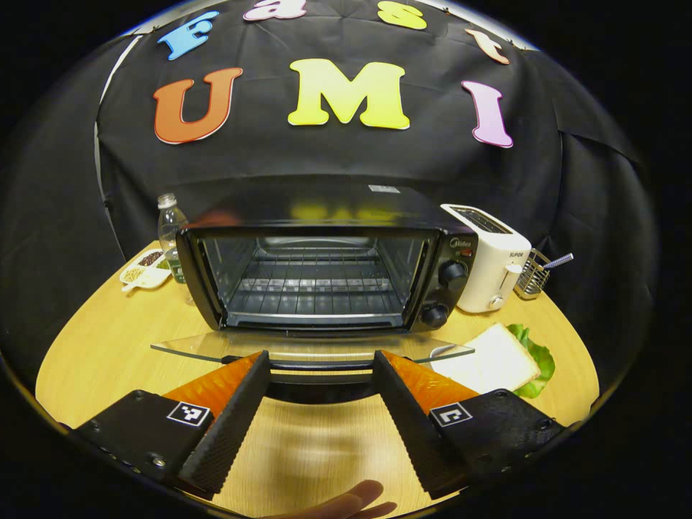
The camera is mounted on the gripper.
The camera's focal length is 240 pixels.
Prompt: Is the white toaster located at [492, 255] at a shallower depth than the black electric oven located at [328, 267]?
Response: Yes.

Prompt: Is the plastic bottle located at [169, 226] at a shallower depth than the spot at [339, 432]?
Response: No.

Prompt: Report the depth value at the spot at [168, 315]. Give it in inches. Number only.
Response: 11.7

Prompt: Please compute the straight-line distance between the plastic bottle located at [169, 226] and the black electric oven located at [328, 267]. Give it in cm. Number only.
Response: 27.0

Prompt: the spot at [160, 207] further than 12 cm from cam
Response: Yes.

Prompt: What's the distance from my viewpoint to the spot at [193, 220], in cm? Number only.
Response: 21.0

